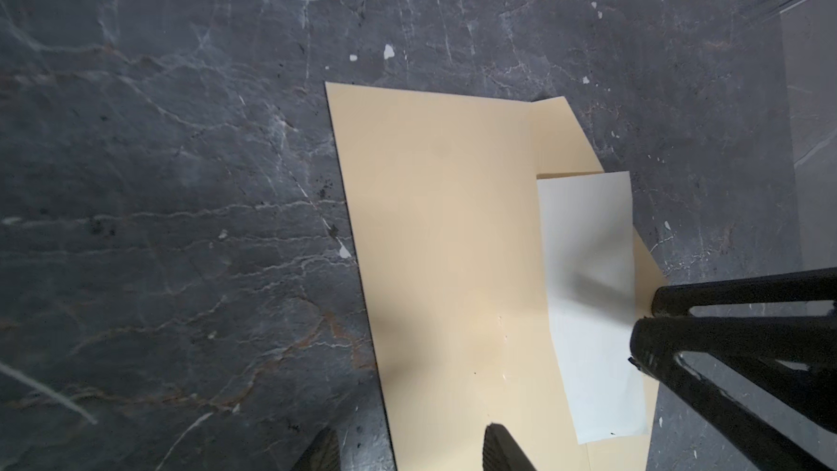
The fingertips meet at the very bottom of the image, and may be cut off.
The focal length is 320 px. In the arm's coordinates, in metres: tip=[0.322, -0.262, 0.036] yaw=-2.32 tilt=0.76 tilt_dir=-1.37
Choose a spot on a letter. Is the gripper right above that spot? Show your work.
Letter: at (592, 303)
Going straight down, the gripper lands at: (377, 426)
Error right in the image ≈ 0.115 m
Error up in the image ≈ 0.043 m
Image right, in the arm's axes = (cos(yaw), sin(yaw)) = (cos(-2.32), sin(-2.32)) = (-0.681, -0.732)
Image up, in the arm's axes = (-sin(yaw), cos(yaw)) = (0.732, -0.681)
Move = error right × image right + error up × image up = 0.115 × (-0.681, -0.732) + 0.043 × (0.732, -0.681) = (-0.047, -0.113) m
Target = tip + move = (0.322, -0.262) + (-0.047, -0.113) = (0.275, -0.375) m
Distance to move = √((-0.047)² + (-0.113)²) = 0.122 m
Lined up (within 0.02 m)? 0.122 ≥ 0.02, so no
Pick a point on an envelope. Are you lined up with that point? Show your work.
Envelope: at (440, 246)
Going straight down, the gripper lands at: (377, 426)
Error right in the image ≈ 0.026 m
Error up in the image ≈ 0.065 m
Image right, in the arm's axes = (cos(yaw), sin(yaw)) = (cos(-2.32), sin(-2.32)) = (-0.681, -0.732)
Image up, in the arm's axes = (-sin(yaw), cos(yaw)) = (0.732, -0.681)
Move = error right × image right + error up × image up = 0.026 × (-0.681, -0.732) + 0.065 × (0.732, -0.681) = (0.030, -0.063) m
Target = tip + move = (0.322, -0.262) + (0.030, -0.063) = (0.352, -0.325) m
Distance to move = √(0.030² + (-0.063)²) = 0.070 m
Lined up (within 0.02 m)? 0.070 ≥ 0.02, so no
